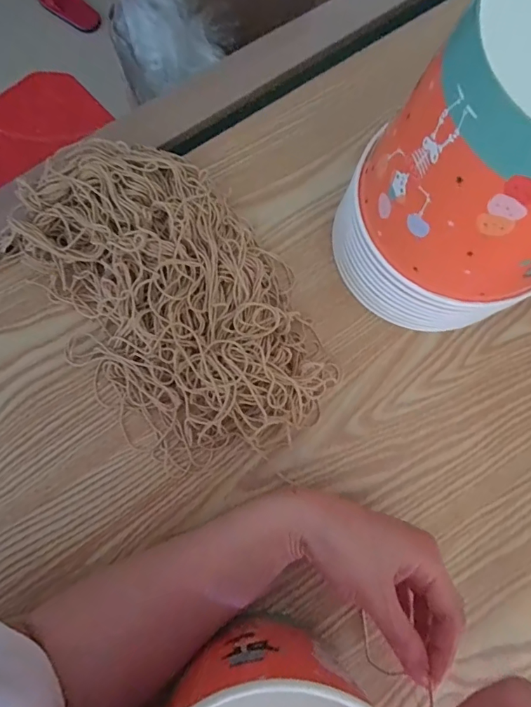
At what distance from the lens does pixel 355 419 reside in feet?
1.201

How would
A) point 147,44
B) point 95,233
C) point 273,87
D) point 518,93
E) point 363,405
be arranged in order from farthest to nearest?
1. point 147,44
2. point 273,87
3. point 363,405
4. point 95,233
5. point 518,93

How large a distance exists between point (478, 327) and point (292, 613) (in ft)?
0.916

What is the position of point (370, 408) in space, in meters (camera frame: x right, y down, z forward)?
(0.086, 0.046, 0.369)

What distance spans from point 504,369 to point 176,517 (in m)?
0.298

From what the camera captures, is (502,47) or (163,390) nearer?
(502,47)

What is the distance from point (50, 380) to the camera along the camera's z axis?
354 millimetres

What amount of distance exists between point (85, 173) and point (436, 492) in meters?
0.378

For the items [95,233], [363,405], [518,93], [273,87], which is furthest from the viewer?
[273,87]

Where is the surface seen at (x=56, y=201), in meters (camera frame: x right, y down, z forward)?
(-0.169, -0.123, 0.340)

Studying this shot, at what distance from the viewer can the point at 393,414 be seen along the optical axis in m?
0.369

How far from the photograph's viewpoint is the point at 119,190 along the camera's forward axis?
333 millimetres

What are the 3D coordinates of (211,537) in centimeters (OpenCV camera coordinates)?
(-3.7, 12.6, 29.7)

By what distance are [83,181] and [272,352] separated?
0.660 feet

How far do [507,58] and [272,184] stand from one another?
0.234 m

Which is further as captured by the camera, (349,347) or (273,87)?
(273,87)

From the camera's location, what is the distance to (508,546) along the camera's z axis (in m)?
0.353

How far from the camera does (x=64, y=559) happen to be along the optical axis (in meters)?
0.329

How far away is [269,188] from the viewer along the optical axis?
1.332ft

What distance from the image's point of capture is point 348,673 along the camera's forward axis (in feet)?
1.077

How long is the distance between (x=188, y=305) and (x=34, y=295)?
5.68 inches

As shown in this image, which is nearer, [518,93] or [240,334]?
[518,93]

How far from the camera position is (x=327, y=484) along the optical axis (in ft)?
1.167
